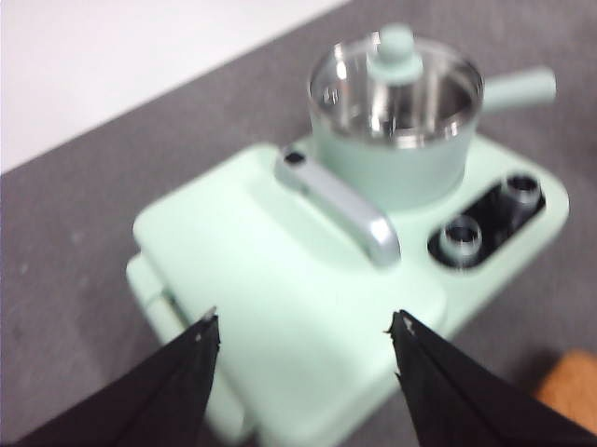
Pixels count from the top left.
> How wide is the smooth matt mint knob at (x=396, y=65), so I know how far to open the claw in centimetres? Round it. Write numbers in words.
Four centimetres
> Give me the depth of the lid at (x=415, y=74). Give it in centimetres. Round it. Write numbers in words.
Thirty-seven centimetres
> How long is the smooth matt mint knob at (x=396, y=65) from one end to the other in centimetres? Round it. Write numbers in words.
Five centimetres
